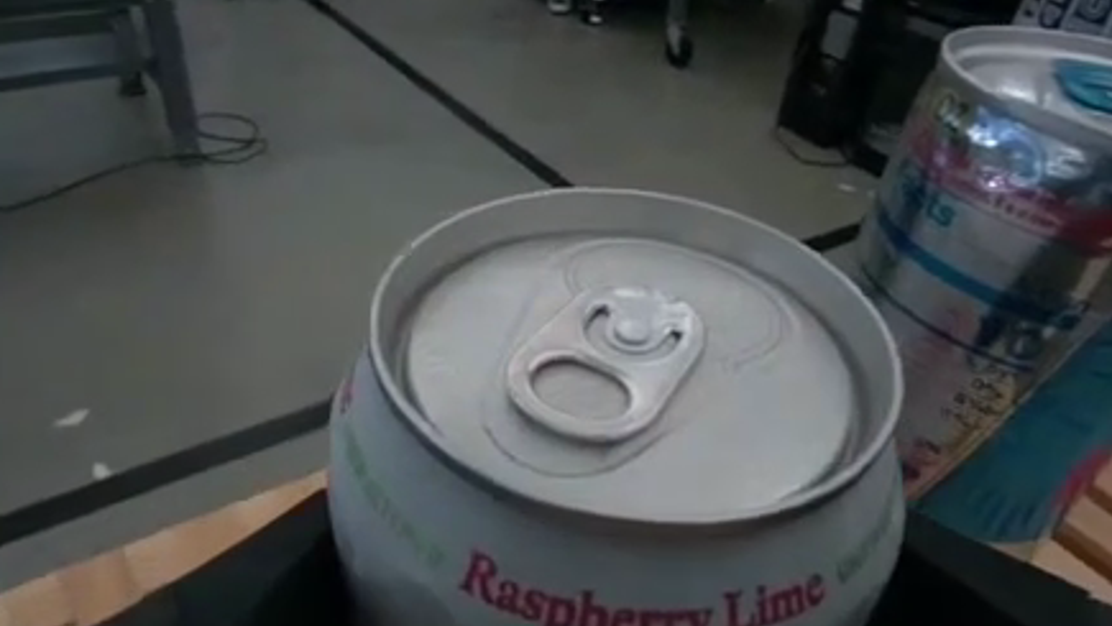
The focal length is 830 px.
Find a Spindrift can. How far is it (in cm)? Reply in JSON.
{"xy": [612, 517], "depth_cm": 7.0}
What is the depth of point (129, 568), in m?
0.197
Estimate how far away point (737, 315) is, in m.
0.091
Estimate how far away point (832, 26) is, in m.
2.863
